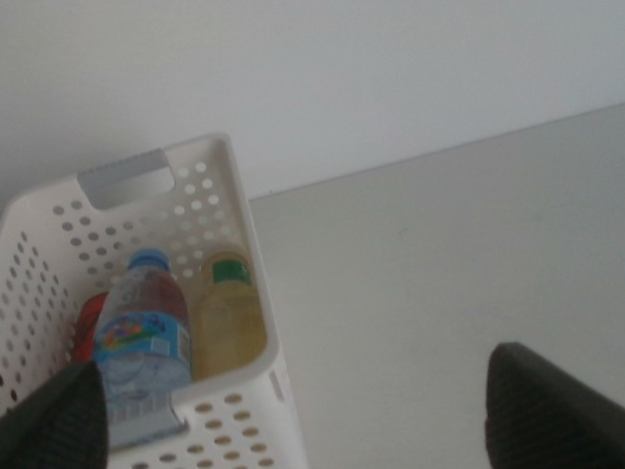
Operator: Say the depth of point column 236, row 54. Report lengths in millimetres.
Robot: I'd say 580 millimetres.
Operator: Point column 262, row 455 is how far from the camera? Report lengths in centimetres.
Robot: I'd say 33.8 centimetres.
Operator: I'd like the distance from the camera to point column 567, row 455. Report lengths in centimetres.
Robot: I'd say 9.2 centimetres.
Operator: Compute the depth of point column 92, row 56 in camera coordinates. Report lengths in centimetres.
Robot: That's 56.3 centimetres.
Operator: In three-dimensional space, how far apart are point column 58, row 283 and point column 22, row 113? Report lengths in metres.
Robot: Estimated: 0.183 metres.
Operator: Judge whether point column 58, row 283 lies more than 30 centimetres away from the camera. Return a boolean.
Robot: True
